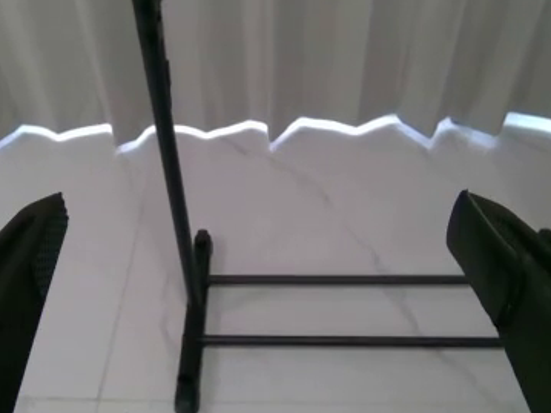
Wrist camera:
pixel [312, 294] or pixel [344, 106] nearer to camera
Pixel [312, 294] sits closer.
Please report the distance between the lens and pixel [118, 275]. Use millimetres. A rough figure will do.
About 1031 millimeters from the camera.
pixel [181, 254] or pixel [390, 114] nearer to camera
Pixel [181, 254] is closer.
